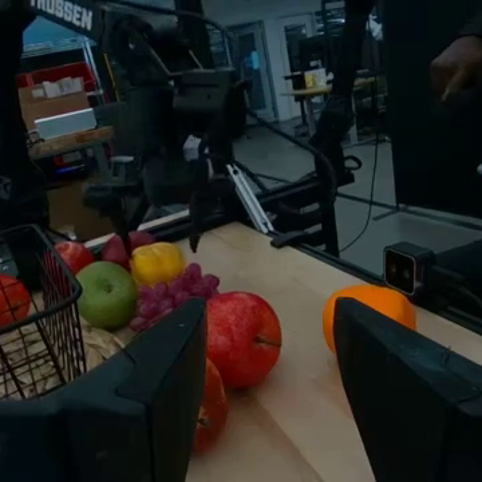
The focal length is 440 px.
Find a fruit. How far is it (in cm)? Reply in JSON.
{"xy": [243, 335], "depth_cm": 35.7}
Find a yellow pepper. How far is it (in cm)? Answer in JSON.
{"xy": [157, 259], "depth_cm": 54.7}
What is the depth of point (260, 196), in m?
0.852
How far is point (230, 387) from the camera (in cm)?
36.9
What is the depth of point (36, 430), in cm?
3.4
